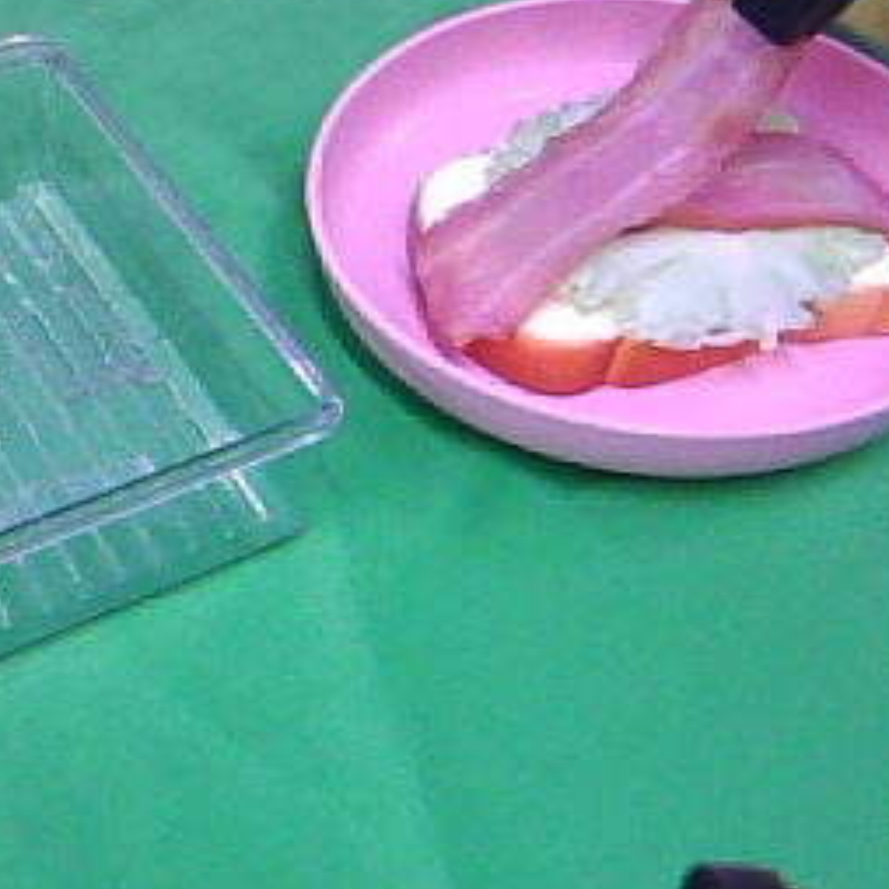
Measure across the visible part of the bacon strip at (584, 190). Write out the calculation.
Real size: about 12.3 cm
Endpoints: (432, 325), (760, 35)
Size in pixels = sqrt((760 - 432)^2 + (325 - 35)^2) = 438 px
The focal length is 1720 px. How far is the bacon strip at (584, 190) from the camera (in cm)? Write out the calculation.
Distance = focal length * real size / size in pixels = 1720 * 12.3 / 438 = 48.3 cm
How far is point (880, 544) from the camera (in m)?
0.47
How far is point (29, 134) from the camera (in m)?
0.56
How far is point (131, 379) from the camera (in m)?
0.51
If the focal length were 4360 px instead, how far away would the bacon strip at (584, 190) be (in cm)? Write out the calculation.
Distance = focal length * real size / size in pixels = 4360 * 12.3 / 438 = 122.4 cm
